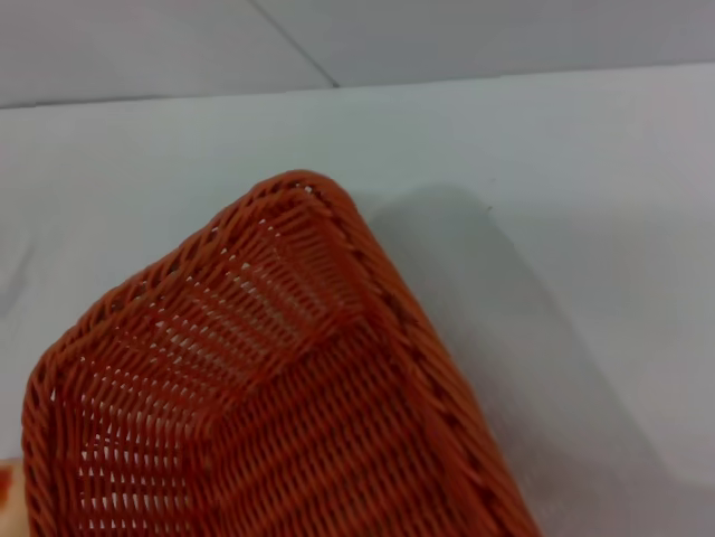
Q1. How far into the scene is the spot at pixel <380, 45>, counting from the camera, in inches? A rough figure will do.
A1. 15 in

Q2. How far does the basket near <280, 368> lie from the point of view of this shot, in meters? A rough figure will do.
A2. 0.39 m

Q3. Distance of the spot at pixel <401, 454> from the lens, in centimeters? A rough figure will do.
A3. 33 cm

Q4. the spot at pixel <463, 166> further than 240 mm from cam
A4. yes

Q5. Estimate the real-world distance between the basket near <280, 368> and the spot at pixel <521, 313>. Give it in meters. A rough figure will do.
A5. 0.14 m

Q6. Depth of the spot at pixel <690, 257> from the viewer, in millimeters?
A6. 295 mm

